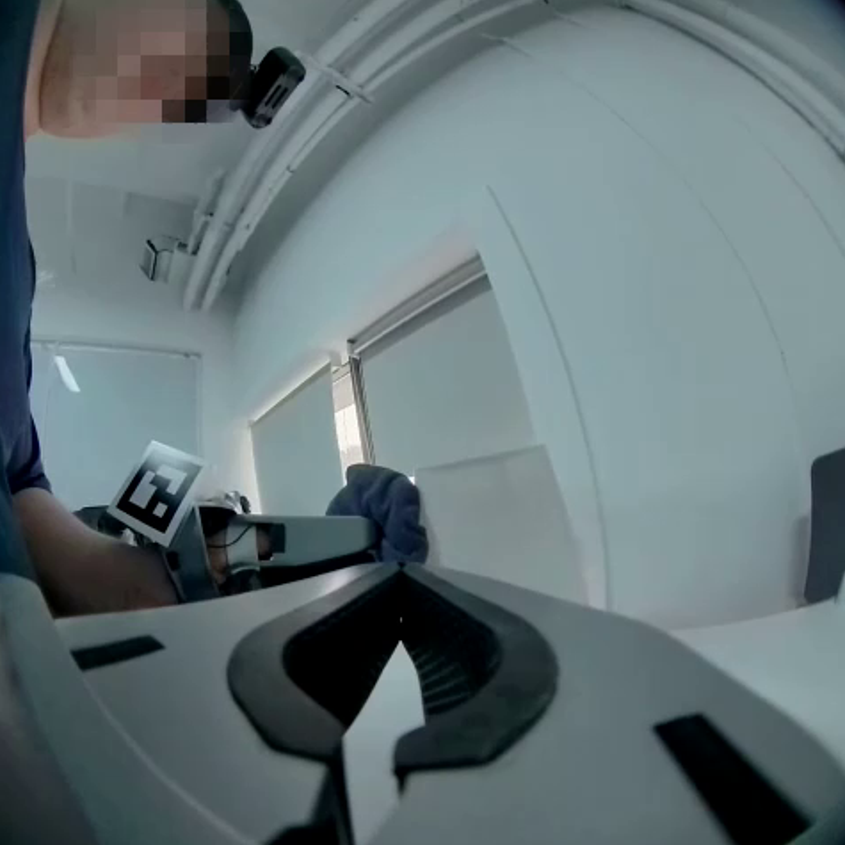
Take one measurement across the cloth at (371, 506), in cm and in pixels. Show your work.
Physical span ≈ 8.1 cm
Endpoints: (341, 489), (428, 538)
Span in pixels = √((428 − 341)² + (538 − 489)²) = 100 px
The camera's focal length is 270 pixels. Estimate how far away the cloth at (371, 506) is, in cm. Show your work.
Distance = focal length × physical span ÷ span in pixels = 270 × 8.1 ÷ 100 = 21.9 cm
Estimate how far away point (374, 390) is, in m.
1.12
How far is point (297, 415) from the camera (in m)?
1.48
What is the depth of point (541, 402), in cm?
53.3
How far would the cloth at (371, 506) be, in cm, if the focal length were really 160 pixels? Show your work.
Distance = focal length × physical span ÷ span in pixels = 160 × 8.1 ÷ 100 = 13.0 cm
